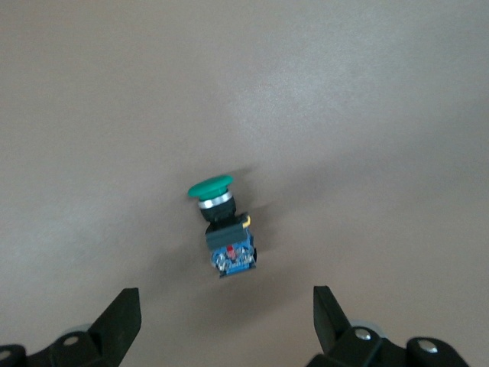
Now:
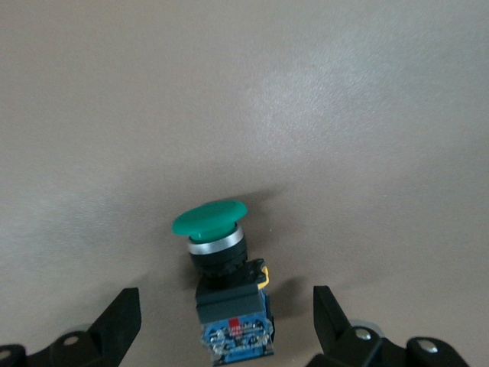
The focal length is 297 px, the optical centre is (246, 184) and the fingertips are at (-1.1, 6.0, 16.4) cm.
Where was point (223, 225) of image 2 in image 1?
[218, 188]
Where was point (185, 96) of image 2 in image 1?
[189, 111]
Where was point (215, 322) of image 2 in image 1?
[218, 248]
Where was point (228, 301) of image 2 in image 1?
[225, 235]
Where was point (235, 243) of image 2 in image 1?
[227, 200]
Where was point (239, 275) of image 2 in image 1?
[231, 219]
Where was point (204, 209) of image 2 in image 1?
[206, 181]
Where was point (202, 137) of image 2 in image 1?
[202, 135]
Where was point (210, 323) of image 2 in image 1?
[215, 249]
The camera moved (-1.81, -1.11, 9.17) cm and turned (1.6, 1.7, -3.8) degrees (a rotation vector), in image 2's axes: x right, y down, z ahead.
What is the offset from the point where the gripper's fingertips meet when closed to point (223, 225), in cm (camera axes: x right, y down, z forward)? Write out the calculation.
Same point in image 1: (218, 188)
Lens distortion: small
With the camera's turn undone = (218, 188) rotated by (-1.6, -1.7, 3.8) degrees = (209, 194)
Disparity in y = 194 − 225 = -31 px
Pixels from centre = 194 − 184 = 10 px
Depth = (focal length × move down − pixels from centre × move ahead) ÷ disparity = (297 × (-1.11) − 10 × 9.17) ÷ (-31) = (-329.67 − 91.7) ÷ (-31) = -421.37 ÷ (-31) = 13.6 cm
Right of the camera = (x − centre x) × depth ÷ focal length = (223 − 246) × 13.6 ÷ 297 = -1.1 cm
Down from the camera = (y − centre y) × depth ÷ focal length = (225 − 184) × 13.6 ÷ 297 = 1.9 cm
From the fingertips = (right, down, depth) − fingertips = (-1.1, 1.9, 13.6) − (-1.1, 6.0, 16.4) = (0.0, -4.1, -2.8) cm
Between the fingers? no
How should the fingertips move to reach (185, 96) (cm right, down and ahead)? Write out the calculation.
Same point in image 1: (189, 111)
Lens distortion: small
With the camera's turn undone = (189, 111) rotated by (-1.6, -1.7, 3.8) degrees = (185, 115)
Disparity in y = 115 − 96 = 19 px
Pixels from centre = 115 − 184 = -69 px
Depth = (focal length × move down − pixels from centre × move ahead) ÷ disparity = (297 × (-1.11) − (-69) × 9.17) ÷ 19 = (-329.67 − (-632.73)) ÷ 19 = 303.06 ÷ 19 = 16.0 cm
Right of the camera = (x − centre x) × depth ÷ focal length = (185 − 246) × 16.0 ÷ 297 = -3.3 cm
Down from the camera = (y − centre y) × depth ÷ focal length = (96 − 184) × 16.0 ÷ 297 = -4.7 cm
From the fingertips = (right, down, depth) − fingertips = (-3.3, -4.7, 16.0) − (-1.1, 6.0, 16.4) = (-2.2, -10.7, -0.4) cm
Between the fingers? no
